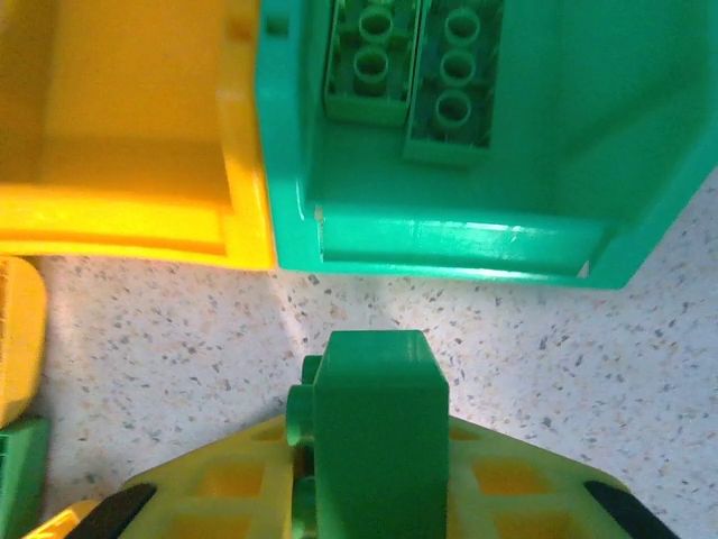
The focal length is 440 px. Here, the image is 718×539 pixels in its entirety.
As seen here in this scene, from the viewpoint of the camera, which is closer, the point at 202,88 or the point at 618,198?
the point at 618,198

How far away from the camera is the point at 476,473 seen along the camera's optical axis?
0.068 m

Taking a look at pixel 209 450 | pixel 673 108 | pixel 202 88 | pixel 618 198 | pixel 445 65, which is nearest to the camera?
pixel 209 450

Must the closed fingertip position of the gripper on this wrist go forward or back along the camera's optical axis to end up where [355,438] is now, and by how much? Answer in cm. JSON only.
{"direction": "back", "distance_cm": 2.8}

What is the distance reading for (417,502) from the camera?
0.215ft

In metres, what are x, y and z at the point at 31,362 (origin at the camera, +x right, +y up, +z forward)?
(-0.132, -0.035, 0.174)

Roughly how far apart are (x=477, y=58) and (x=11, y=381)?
0.703 feet

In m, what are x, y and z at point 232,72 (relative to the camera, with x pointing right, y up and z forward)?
(-0.031, 0.050, 0.107)

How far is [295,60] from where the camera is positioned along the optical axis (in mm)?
106

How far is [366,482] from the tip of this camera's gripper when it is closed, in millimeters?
28

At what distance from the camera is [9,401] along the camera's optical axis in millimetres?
165

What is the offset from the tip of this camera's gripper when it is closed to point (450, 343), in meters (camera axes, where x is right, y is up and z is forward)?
(0.036, 0.006, 0.088)

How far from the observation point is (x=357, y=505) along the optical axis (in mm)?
66

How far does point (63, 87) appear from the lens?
0.609 ft

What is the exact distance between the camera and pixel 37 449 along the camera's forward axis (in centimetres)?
17.2

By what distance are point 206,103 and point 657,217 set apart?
0.172m

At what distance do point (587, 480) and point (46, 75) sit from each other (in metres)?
0.234

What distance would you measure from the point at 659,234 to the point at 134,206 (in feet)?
0.540

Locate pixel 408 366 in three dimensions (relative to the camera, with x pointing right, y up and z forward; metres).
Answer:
(0.008, -0.014, 0.069)

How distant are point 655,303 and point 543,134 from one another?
8.4 centimetres

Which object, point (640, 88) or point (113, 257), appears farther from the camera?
point (113, 257)

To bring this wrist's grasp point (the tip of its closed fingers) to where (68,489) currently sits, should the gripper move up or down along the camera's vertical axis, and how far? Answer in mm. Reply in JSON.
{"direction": "down", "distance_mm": 55}

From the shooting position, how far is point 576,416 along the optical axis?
0.585 feet

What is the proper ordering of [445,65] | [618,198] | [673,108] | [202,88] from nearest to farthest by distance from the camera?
[673,108], [618,198], [445,65], [202,88]

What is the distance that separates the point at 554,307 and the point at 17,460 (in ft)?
0.712

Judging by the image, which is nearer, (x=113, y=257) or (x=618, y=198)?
(x=618, y=198)

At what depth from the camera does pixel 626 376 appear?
0.587 ft
